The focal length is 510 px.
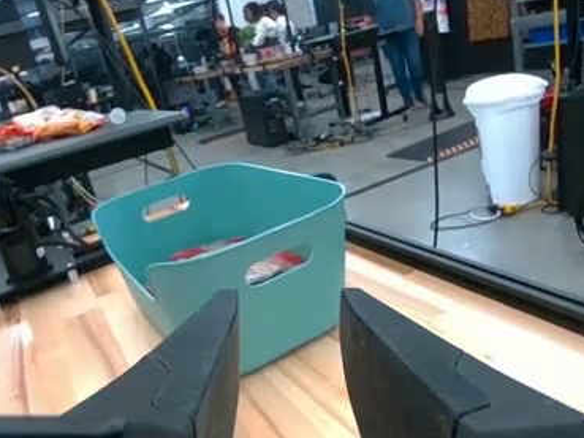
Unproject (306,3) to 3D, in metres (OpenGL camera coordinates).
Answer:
(0.117, 1.909, -4.556)

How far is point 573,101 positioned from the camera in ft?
7.134

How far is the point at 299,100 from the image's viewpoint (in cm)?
506.5

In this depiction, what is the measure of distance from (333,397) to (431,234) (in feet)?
7.647

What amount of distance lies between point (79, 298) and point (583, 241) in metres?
2.192

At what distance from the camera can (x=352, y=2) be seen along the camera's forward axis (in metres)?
4.380

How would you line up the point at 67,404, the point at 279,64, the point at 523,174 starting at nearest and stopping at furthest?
the point at 67,404 → the point at 523,174 → the point at 279,64

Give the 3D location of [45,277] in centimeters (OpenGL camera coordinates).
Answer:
(-33.6, -8.0, -66.7)

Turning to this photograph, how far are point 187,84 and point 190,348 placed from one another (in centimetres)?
535.5

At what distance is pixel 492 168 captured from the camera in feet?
8.799

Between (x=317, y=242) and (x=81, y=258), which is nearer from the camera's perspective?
(x=317, y=242)

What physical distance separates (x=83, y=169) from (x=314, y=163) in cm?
336.2

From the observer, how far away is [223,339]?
0.079m

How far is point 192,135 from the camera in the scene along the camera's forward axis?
548.1 centimetres

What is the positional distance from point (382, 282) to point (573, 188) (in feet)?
6.966

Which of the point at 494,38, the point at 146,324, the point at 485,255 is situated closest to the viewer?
the point at 146,324

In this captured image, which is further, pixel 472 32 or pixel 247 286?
pixel 472 32

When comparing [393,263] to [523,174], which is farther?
[523,174]

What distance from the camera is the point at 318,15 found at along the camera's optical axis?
4.517 metres

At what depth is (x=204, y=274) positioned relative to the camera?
0.368 metres

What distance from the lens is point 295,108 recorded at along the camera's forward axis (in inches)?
192.28

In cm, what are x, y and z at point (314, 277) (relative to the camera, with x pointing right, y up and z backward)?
(1.7, -4.8, -42.2)

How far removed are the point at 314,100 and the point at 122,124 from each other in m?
4.330
